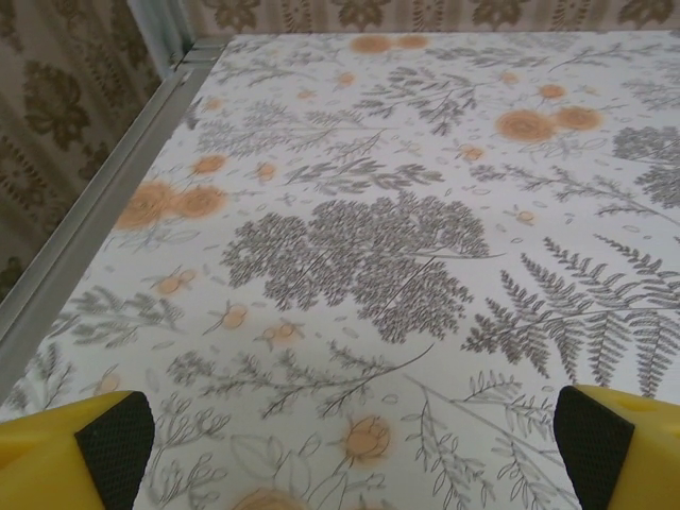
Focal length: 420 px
How far is the sheet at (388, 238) from the end effector fingertips? Answer in m. The gap is 0.164 meters.
